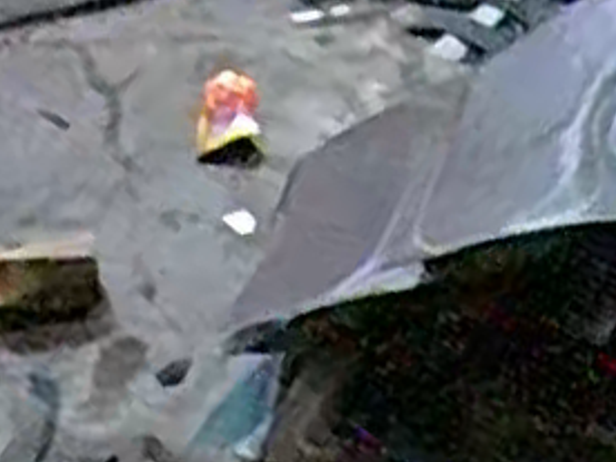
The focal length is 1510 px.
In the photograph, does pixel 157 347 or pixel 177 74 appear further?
pixel 177 74

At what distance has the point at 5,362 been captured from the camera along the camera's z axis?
93.8cm

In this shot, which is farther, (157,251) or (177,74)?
(177,74)

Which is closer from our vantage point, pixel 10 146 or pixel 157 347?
pixel 157 347

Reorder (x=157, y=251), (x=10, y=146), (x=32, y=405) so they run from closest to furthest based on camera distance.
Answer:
(x=32, y=405), (x=157, y=251), (x=10, y=146)

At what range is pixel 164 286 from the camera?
1000 mm

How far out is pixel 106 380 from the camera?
928 mm

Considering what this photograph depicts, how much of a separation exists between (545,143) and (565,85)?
0.046m

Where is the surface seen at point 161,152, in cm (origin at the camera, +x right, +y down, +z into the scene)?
(-10.7, -5.7, 110.8)

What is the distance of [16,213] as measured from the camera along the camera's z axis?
106.9cm

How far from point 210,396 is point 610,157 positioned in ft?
1.371

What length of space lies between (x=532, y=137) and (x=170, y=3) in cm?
68.4

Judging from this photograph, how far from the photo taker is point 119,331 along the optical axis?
963 mm

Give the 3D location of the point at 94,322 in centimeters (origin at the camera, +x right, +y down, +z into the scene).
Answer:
(-13.7, 5.9, 96.5)

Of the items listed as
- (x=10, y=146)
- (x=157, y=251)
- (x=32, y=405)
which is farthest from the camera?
(x=10, y=146)

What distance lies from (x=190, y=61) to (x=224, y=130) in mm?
116

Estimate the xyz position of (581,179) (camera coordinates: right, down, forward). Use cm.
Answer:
(10.1, -1.9, 55.9)

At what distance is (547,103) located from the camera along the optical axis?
0.639 m

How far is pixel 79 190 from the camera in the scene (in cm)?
108.3

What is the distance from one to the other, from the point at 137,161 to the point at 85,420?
263 mm

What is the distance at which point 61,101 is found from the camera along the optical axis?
1167mm

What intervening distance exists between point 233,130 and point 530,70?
43.9 centimetres

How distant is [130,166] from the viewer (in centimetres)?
109.9
